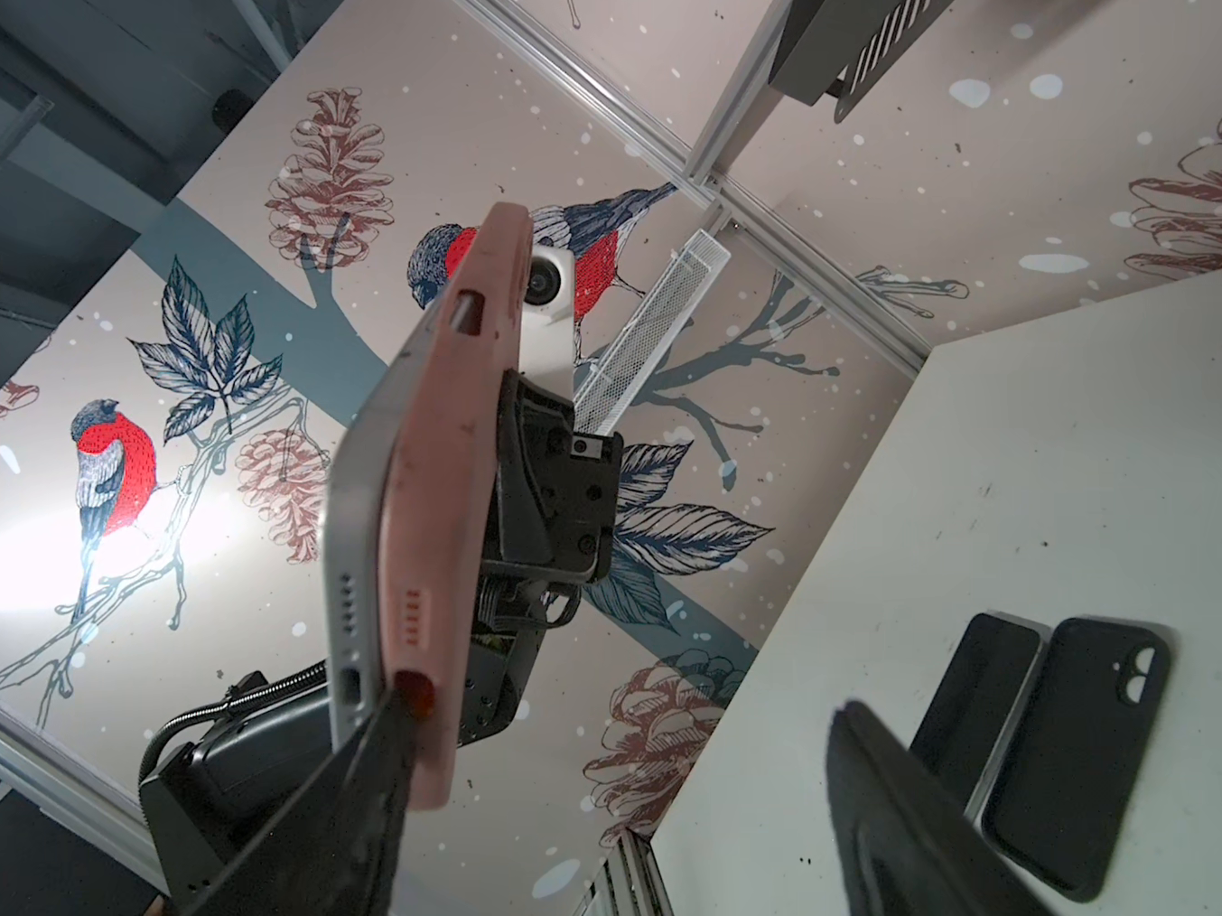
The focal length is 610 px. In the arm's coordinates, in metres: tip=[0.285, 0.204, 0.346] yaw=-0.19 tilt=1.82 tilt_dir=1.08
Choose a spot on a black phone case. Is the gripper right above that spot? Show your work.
Black phone case: at (1054, 811)
Where the gripper would land: (614, 730)
Offset right in the picture ~ 0.006 m
Offset up in the picture ~ 0.252 m (as if seen from straight overhead; perspective puts the point's pixel below the landing spot)
Picture right, in the arm's axes = (cos(yaw), sin(yaw)) = (cos(-0.19), sin(-0.19)) = (0.982, -0.189)
Picture up, in the arm's axes = (-sin(yaw), cos(yaw)) = (0.189, 0.982)
Move = offset right * picture right + offset up * picture up = 0.006 * (0.982, -0.189) + 0.252 * (0.189, 0.982) = (0.054, 0.246) m
Target = tip + move = (0.285, 0.204) + (0.054, 0.246) = (0.339, 0.450) m
Length of the move = sqrt(0.054**2 + 0.246**2) = 0.252 m
Lined up (within 0.02 m)? 0.252 >= 0.02, so no
